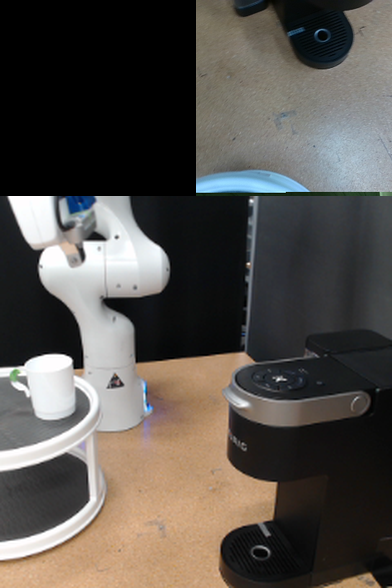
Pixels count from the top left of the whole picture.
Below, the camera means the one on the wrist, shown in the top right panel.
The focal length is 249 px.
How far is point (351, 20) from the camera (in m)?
0.52
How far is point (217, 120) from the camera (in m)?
0.48
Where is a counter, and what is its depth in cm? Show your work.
Pixel: (234, 98)
Edge pixels: (266, 9), (266, 169)
Span in pixels = 169 - 9 = 160 px
Actual span ≈ 33.1 cm
Distance = focal length * actual span / span in pixels = 249 * 33.1 / 160 = 51.5 cm
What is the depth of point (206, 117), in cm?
48.8
